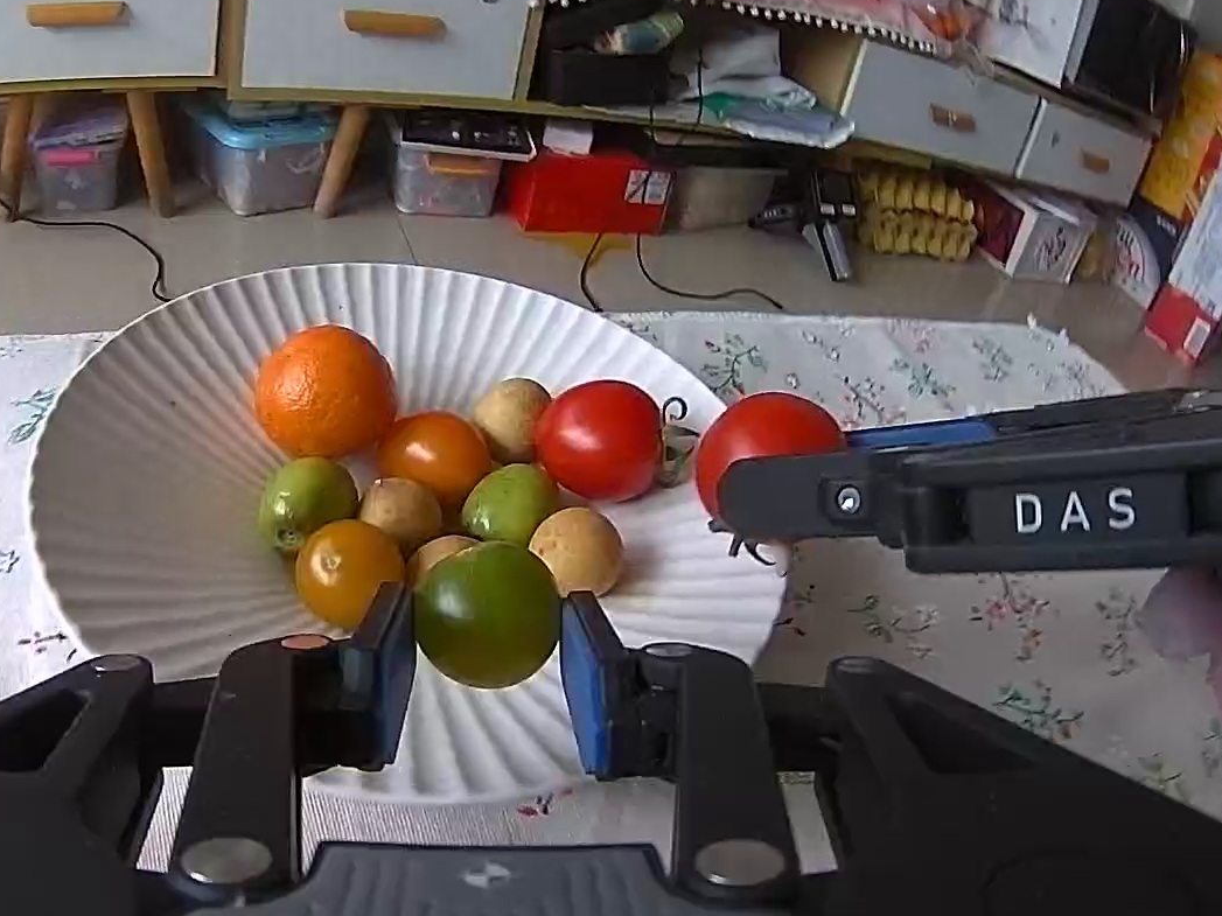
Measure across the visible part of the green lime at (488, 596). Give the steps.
Real size ≈ 2.5 cm
Endpoints: (488, 542), (488, 689)
Apparent size = 689 - 542 = 147 px
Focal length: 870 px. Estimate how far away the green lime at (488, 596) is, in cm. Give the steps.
Distance from the camera = focal length * real size / apparent size = 870 * 2.5 / 147 = 14.8 cm
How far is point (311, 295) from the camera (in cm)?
30.1
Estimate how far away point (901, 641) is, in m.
0.26
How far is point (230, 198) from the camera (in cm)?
113.2
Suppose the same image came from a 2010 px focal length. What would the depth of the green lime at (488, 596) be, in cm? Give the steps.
Distance from the camera = focal length * real size / apparent size = 2010 * 2.5 / 147 = 34.2 cm
